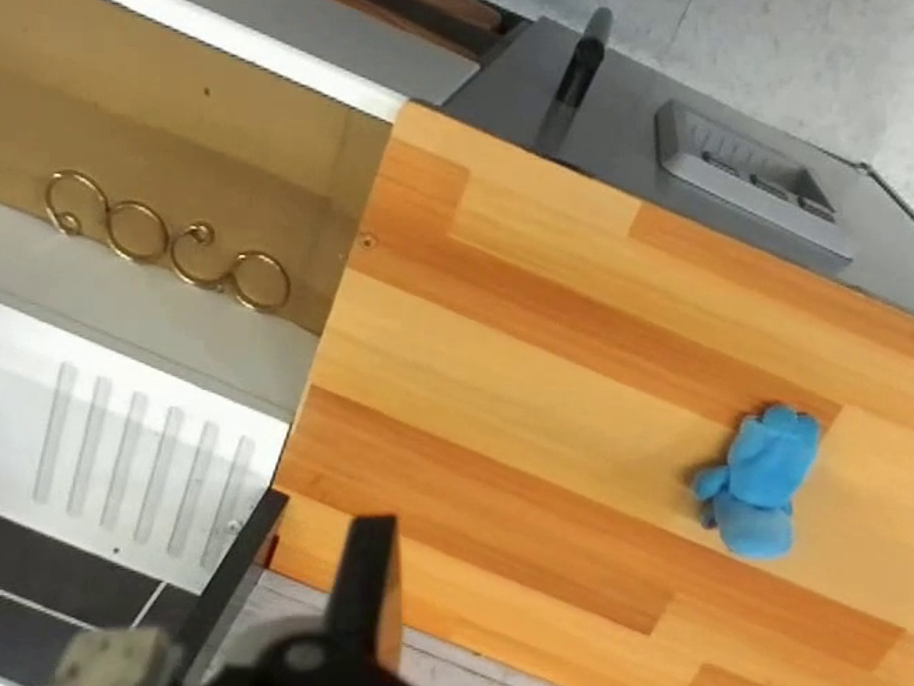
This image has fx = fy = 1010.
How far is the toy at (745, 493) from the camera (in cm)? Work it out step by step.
Physical span ~ 6.6 cm
Endpoints: (729, 551), (771, 404)
Span in the image = sqrt((771 - 729)**2 + (551 - 404)**2) = 153 px
Depth = focal length * physical span / span in the image = 1010 * 6.6 / 153 = 43.6 cm
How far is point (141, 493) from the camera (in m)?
0.515
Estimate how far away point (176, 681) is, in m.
0.113
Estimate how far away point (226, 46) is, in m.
0.419
